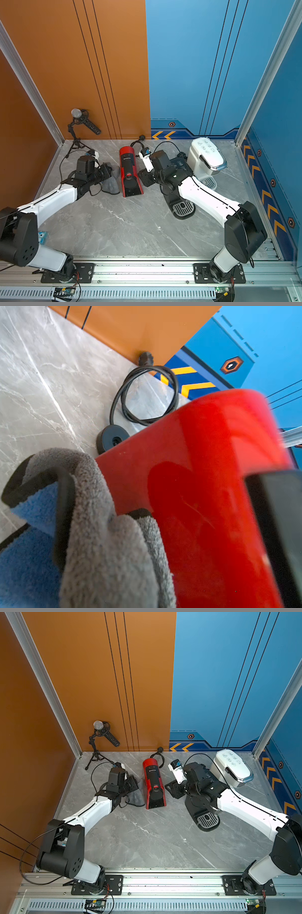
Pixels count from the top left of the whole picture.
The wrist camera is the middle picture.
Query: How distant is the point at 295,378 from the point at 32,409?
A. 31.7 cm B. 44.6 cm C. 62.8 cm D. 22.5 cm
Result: C. 62.8 cm
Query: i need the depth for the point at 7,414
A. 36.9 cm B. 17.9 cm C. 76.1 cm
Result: B. 17.9 cm
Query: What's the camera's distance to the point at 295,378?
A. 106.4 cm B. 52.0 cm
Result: B. 52.0 cm
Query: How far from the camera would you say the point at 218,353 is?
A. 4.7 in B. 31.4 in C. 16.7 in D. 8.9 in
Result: C. 16.7 in
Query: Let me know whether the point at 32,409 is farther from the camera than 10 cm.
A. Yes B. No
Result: A. Yes
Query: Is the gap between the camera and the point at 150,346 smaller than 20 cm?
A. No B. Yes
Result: A. No
